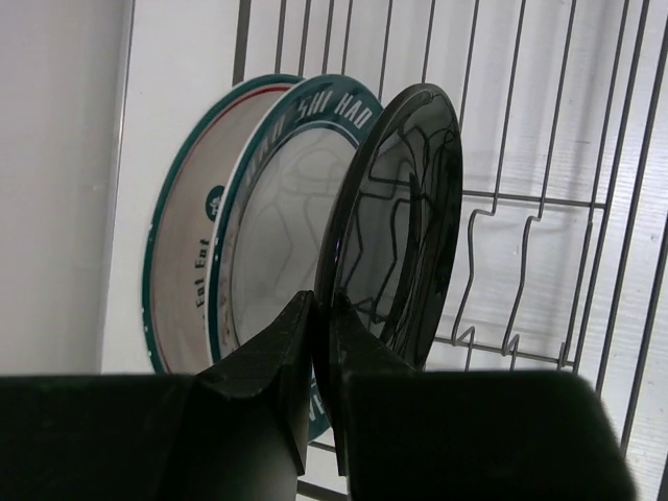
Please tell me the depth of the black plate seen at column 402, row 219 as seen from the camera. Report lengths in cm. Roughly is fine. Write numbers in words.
Nineteen centimetres
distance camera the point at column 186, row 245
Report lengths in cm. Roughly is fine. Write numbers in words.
Eighteen centimetres
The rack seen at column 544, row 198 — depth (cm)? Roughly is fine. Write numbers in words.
Twenty-nine centimetres
